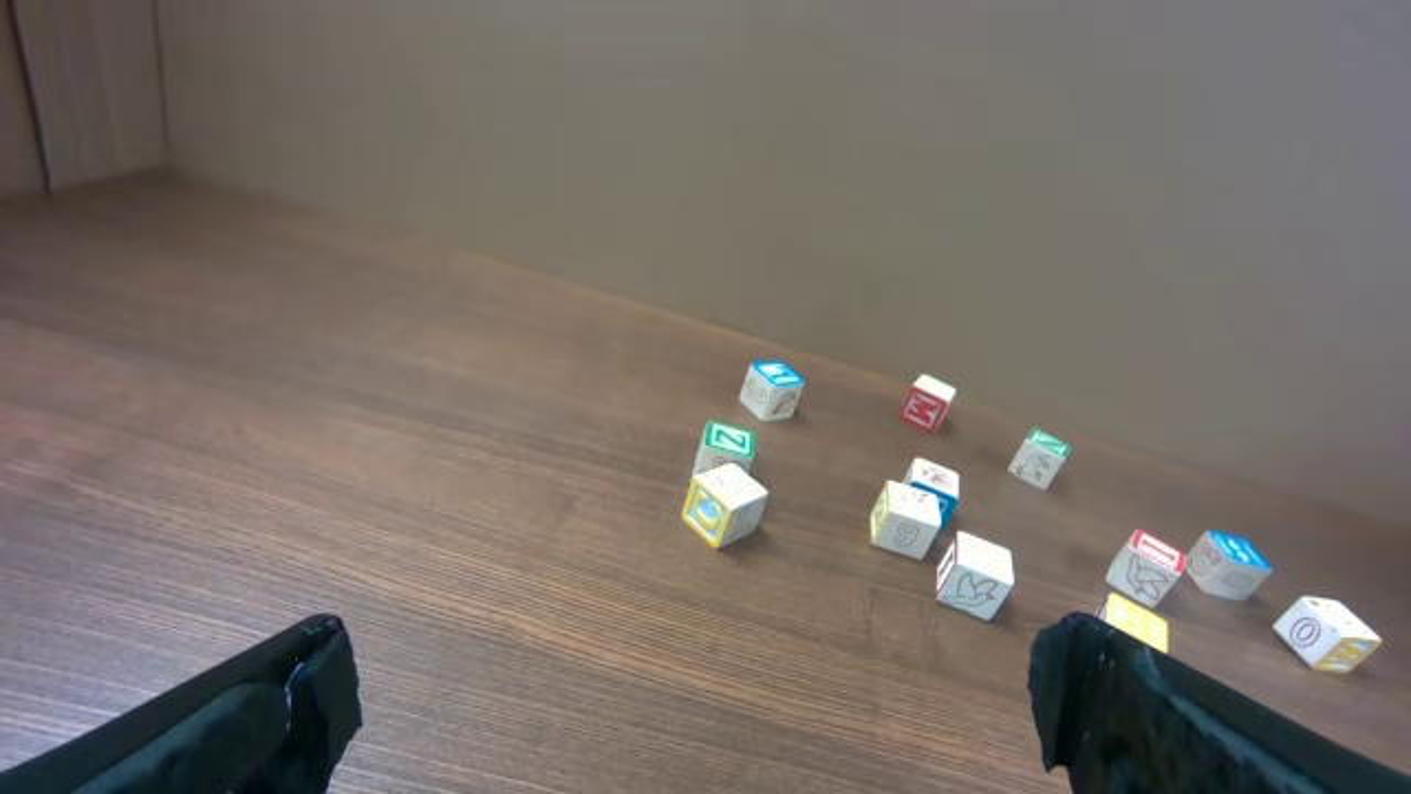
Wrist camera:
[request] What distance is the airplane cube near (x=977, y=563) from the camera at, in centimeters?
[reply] ~37.4cm
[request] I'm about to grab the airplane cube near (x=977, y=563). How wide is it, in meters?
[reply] ~0.036m
